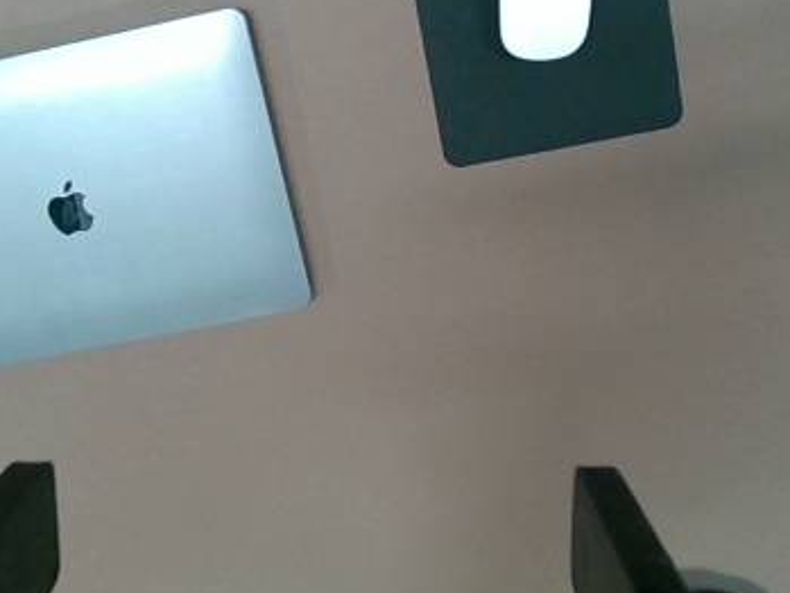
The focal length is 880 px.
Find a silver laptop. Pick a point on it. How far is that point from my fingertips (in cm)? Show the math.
Where the fingertips would meet: pixel (314, 511), depth ≈ 16.4 cm
Silver laptop: pixel (73, 198), depth ≈ 60.8 cm
Ahead = object depth - fingertip depth = 60.8 - 16.4 = 44.4 cm
Right of the fingertips ≈ -19.5 cm
Down from the fingertips ≈ -4.9 cm
Straight-line distance = √(ahead² + right² + down²) = √(44.4² + (-19.5)² + (-4.9)²) = 48.7 cm
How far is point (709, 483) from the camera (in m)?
0.652
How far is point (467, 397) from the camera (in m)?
0.640
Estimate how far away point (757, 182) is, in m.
0.604
